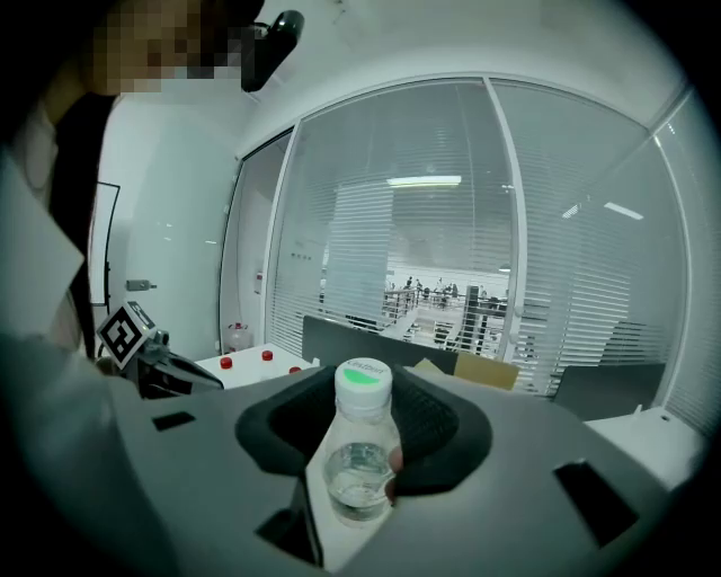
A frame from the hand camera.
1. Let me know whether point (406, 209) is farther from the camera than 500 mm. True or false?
true
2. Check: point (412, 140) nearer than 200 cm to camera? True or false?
true
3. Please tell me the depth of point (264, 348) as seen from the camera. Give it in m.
0.863 m
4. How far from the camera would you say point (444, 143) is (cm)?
57.8 cm
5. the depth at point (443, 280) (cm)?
60.4 cm
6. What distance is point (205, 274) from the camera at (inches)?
50.4 in
